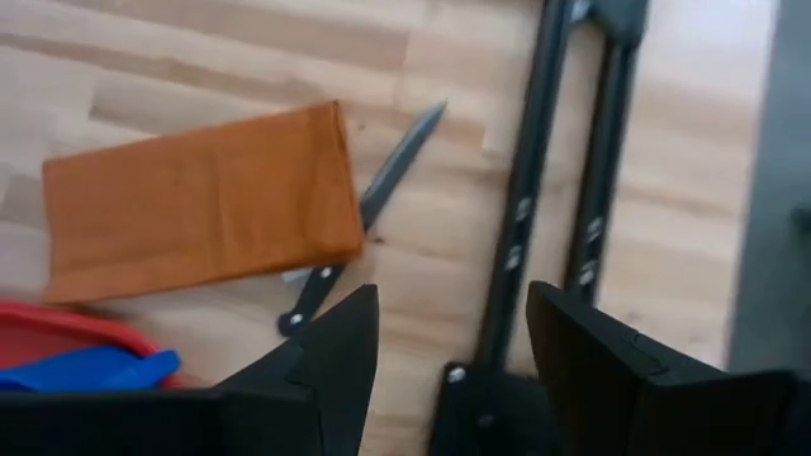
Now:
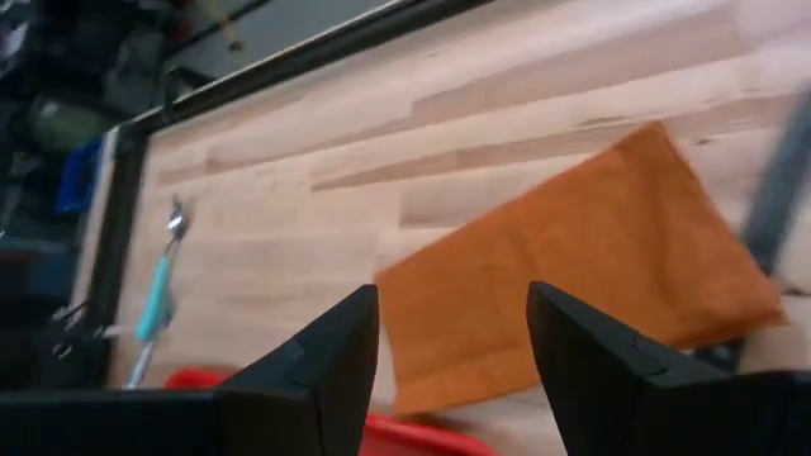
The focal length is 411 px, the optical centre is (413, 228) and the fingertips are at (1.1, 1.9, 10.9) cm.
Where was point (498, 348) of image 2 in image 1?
[171, 252]
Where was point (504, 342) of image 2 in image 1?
[177, 247]
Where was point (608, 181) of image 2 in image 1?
[292, 136]
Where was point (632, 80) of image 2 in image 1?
[329, 61]
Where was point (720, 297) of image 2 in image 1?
[331, 236]
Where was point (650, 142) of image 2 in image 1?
[325, 116]
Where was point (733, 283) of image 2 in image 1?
[342, 229]
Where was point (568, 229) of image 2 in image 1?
[251, 165]
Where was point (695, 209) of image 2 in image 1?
[336, 176]
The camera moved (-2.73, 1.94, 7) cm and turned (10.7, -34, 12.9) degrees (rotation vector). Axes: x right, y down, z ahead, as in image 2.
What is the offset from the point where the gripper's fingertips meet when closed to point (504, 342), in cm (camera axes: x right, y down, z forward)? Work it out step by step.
Match in image 1: (177, 247)
Lens distortion: too large to triangulate
Depth by eye ≈ 26.5 cm
Right of the camera = (x - centre x) · depth / focal length = (504 - 413) · 26.5 / 411 = 5.9 cm
Down from the camera = (y - centre y) · depth / focal length = (342 - 228) · 26.5 / 411 = 7.4 cm
Offset = (right, down, depth) - fingertips = (5.9, 7.4, 26.5) - (1.1, 1.9, 10.9) = (4.8, 5.5, 15.6) cm
Between the fingers? no
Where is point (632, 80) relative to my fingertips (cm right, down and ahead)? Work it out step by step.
Match in image 1: (329, 61)
Lens distortion: small
Without the rotation = (329, 61) rotated by (-10.7, 34, -12.9) degrees = (552, 136)
Disparity in x = 552 - 632 = -80 px
Pixels from centre = 552 - 413 = 139 px
Depth = (focal length · move right - pixels from centre · move ahead) / disparity = (411 · (-2.73) - 139 · 7) / (-80) = (-1122.03 - 973) / (-80) = -2095.03 / (-80) = 26.2 cm
Right of the camera ≈ 14.2 cm
Down from the camera ≈ -9.5 cm
Offset = (right, down, depth) - fingertips = (14.2, -9.5, 26.2) - (1.1, 1.9, 10.9) = (13.1, -11.4, 15.3) cm
Between the fingers? no
